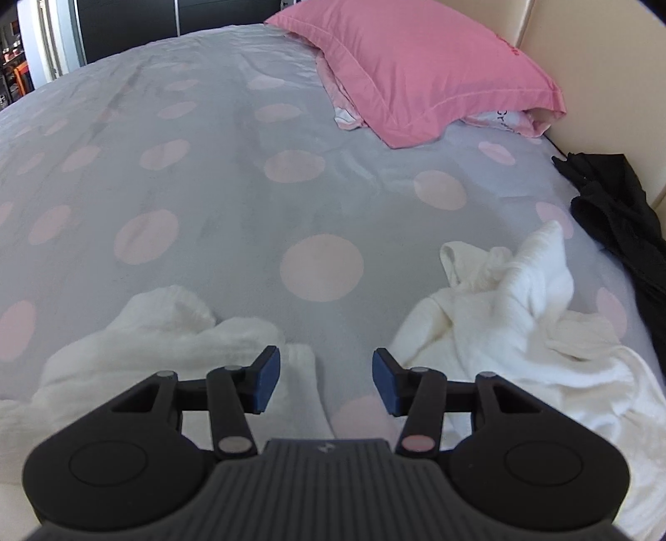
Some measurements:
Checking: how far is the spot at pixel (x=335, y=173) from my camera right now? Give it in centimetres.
Close to 34.4 centimetres.
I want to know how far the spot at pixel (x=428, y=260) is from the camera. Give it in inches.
Close to 11.1 inches.
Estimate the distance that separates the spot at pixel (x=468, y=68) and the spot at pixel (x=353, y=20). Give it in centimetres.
Around 25.9 centimetres, point to point.
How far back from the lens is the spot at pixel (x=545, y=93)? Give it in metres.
The depth is 0.429 metres.
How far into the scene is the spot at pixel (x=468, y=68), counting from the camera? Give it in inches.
Roughly 15.5 inches.
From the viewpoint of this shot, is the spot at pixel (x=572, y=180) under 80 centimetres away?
Yes.
